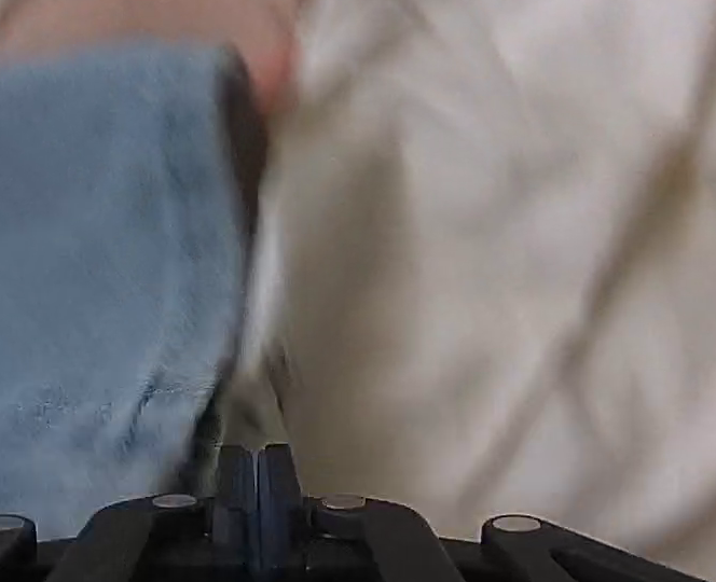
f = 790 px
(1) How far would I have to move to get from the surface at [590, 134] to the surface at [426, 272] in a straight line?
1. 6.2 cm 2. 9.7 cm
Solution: 1
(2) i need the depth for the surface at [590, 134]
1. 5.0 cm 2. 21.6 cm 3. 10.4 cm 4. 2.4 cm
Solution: 2
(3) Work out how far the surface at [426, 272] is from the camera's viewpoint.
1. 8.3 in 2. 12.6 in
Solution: 1
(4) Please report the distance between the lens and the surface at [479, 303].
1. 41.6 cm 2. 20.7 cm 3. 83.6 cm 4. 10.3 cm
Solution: 2
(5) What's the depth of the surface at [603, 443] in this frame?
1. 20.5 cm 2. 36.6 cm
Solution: 1
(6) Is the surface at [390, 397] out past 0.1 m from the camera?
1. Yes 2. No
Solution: 1
